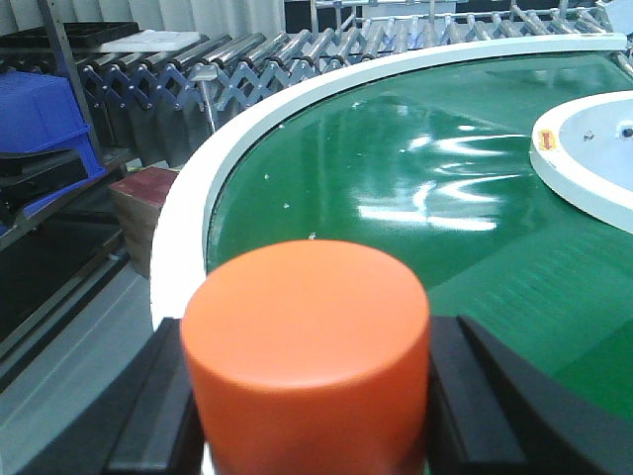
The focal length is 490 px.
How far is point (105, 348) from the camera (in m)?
1.58
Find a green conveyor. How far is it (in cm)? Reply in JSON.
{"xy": [425, 199], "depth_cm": 71.8}
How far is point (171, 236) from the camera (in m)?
0.59
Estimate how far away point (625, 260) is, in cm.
55.9
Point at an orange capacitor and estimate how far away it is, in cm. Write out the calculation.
Location: (306, 345)
Edges: (185, 357), (428, 357)
Size in the image = 428 - 185 = 243 px
True size ~ 4.3 cm
Depth = focal length * true size / size in the image = 490 * 4.3 / 243 = 8.7 cm
